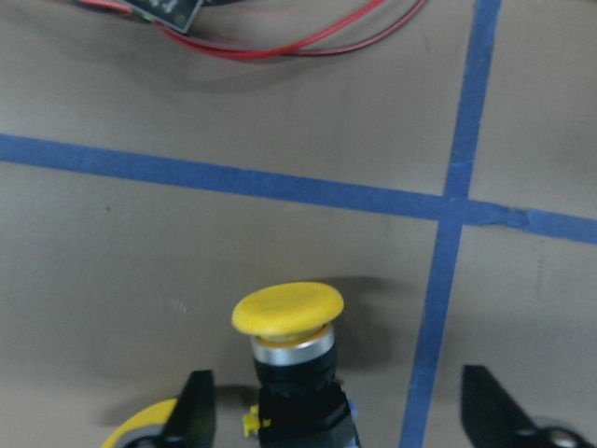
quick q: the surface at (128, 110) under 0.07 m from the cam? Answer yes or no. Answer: No
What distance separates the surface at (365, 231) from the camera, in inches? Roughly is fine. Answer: 7 in
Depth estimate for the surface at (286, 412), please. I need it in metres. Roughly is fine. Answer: 0.14 m
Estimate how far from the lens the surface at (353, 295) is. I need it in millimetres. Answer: 168 mm
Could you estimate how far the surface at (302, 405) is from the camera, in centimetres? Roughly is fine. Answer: 14 cm
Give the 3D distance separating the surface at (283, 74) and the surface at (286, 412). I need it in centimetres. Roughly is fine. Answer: 12 cm
